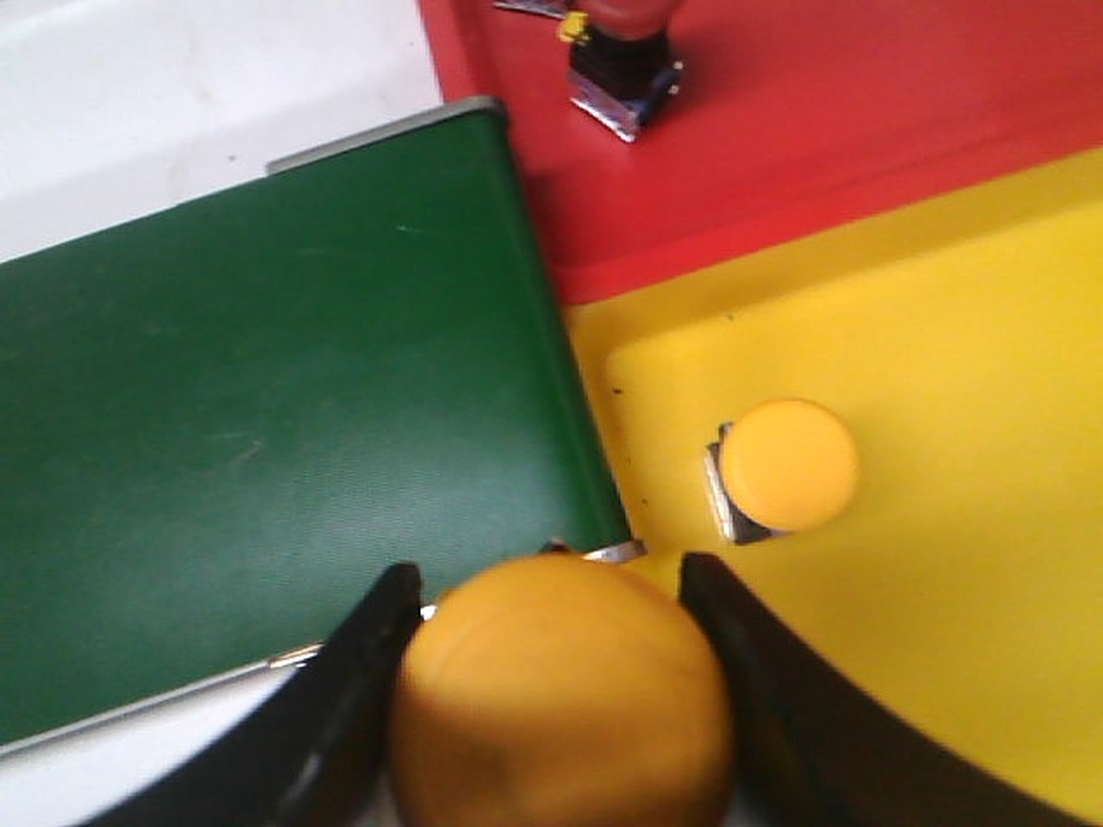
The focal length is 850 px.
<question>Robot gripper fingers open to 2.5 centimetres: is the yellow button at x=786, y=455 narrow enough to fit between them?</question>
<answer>No</answer>
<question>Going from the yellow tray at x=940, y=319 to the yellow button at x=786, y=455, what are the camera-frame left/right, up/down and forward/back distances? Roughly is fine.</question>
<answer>8 centimetres left / 5 centimetres down / 8 centimetres back</answer>
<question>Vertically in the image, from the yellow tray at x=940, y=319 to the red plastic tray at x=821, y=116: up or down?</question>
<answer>Up</answer>
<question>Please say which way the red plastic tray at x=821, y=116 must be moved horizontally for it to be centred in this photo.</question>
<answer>Left</answer>
